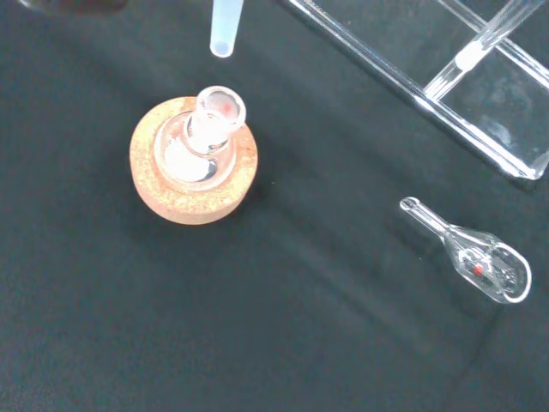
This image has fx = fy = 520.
depth of point (x=170, y=394):
31 centimetres
further back: point (x=329, y=318) or point (x=460, y=110):
point (x=460, y=110)
distance camera to point (x=27, y=126):
34 centimetres
depth to point (x=436, y=173):
40 centimetres
point (x=530, y=395) depth:
37 centimetres
